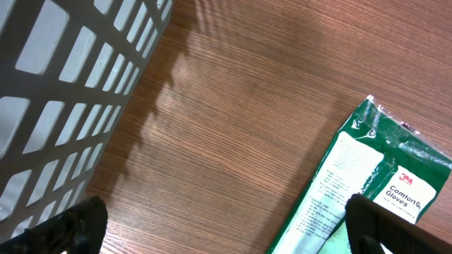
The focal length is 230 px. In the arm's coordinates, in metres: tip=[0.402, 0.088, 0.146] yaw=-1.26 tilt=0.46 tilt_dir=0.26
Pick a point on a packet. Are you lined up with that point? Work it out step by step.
Packet: at (382, 164)
Going straight down, the gripper lands at: (222, 159)
Offset right in the image ≈ 0.172 m
Offset up in the image ≈ -0.004 m
Image right, in the arm's axes = (cos(yaw), sin(yaw)) = (cos(-1.26), sin(-1.26)) = (0.306, -0.952)
Image up, in the arm's axes = (-sin(yaw), cos(yaw)) = (0.952, 0.306)
Move = offset right × image right + offset up × image up = 0.172 × (0.306, -0.952) + (-0.004) × (0.952, 0.306) = (0.049, -0.165) m
New position = tip + move = (0.402, 0.088) + (0.049, -0.165) = (0.451, -0.077) m
Distance to move = √(0.049² + (-0.165)²) = 0.172 m
Lined up (within 0.02 m)? 0.172 ≥ 0.02, so no
